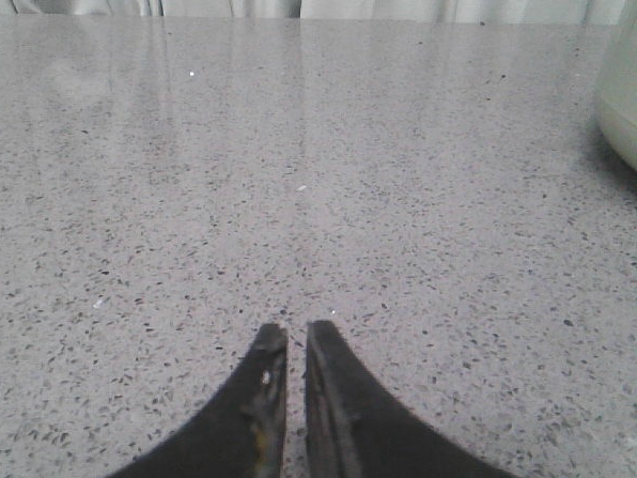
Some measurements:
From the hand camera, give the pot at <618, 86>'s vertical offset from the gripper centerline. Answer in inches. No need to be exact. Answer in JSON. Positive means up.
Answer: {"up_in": 2}
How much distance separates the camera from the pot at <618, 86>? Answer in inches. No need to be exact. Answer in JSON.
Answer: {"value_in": 10}
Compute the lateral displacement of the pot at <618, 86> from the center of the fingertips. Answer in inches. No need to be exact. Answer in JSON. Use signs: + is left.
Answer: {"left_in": -6}
